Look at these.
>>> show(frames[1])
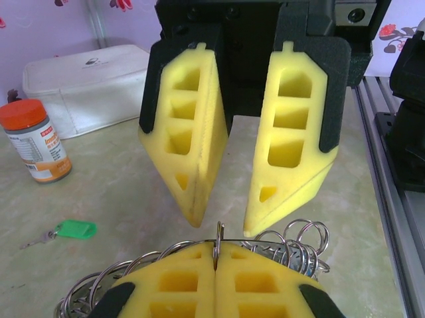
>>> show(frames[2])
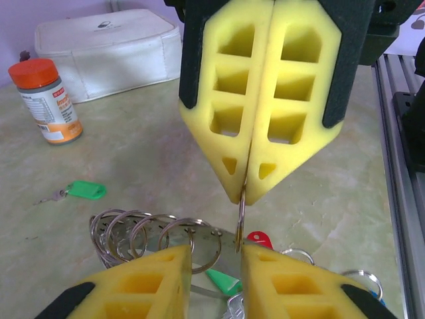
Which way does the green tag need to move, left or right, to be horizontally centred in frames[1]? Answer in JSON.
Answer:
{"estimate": "right"}
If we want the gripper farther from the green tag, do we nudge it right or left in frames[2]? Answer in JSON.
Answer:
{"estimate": "right"}
